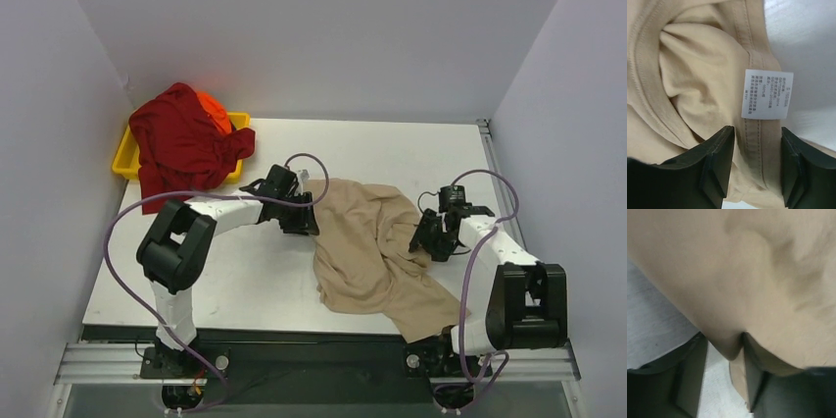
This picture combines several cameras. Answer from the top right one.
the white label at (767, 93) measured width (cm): 3.2
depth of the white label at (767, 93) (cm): 11.4
